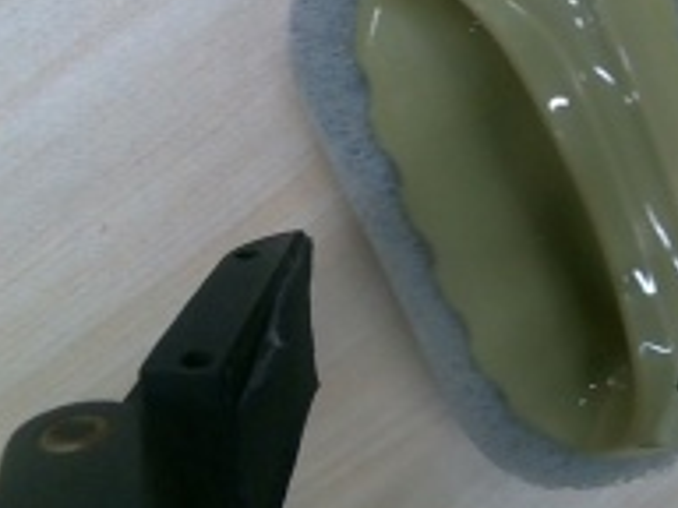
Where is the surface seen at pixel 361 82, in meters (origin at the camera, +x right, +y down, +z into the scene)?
(0.005, -0.032, 0.142)

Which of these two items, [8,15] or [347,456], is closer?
[8,15]

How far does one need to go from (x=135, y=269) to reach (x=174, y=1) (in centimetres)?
5.6

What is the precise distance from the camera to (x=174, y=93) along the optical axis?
0.531 feet

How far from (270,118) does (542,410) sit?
83 mm

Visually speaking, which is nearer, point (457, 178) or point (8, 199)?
point (457, 178)

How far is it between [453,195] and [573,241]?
0.93 inches

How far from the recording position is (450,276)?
5.80 inches

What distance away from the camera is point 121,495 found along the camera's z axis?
0.063m

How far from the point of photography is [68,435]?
0.071m

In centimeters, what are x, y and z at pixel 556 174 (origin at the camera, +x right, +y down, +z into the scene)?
(3.8, -1.4, 13.1)

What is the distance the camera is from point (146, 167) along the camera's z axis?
16.4 cm

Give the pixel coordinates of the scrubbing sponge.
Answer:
(542, 149)

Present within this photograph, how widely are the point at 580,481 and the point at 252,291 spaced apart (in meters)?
0.106

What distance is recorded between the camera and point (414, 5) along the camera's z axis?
5.10 inches

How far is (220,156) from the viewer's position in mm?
165

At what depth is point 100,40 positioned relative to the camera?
6.24 inches

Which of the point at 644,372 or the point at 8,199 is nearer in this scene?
the point at 644,372
